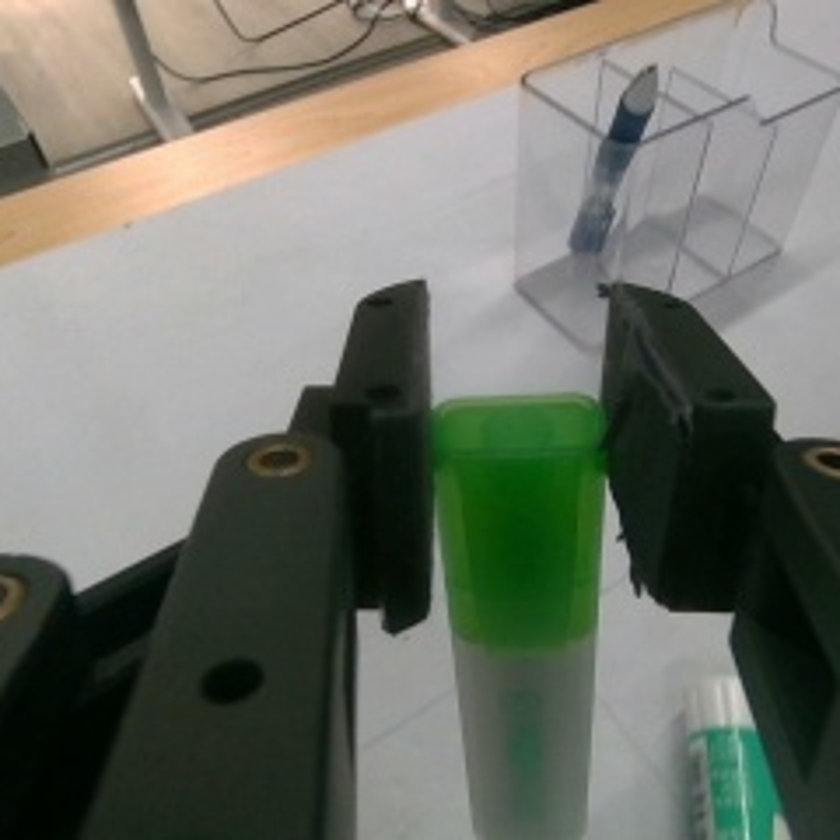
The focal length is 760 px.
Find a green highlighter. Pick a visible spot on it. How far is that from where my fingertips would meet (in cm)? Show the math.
Where the fingertips would meet: at (498, 387), depth ≈ 10.8 cm
Green highlighter: at (519, 460), depth ≈ 9.9 cm
Ahead = object depth − fingertip depth = 9.9 − 10.8 = -0.9 cm
Right of the fingertips ≈ 0.2 cm
Down from the fingertips ≈ 1.0 cm
Straight-line distance = √(ahead² + right² + down²) = √((-0.9)² + 0.2² + 1.0²) = 1.4 cm
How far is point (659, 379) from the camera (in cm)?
9.0
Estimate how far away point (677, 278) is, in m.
0.329
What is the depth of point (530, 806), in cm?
13.9
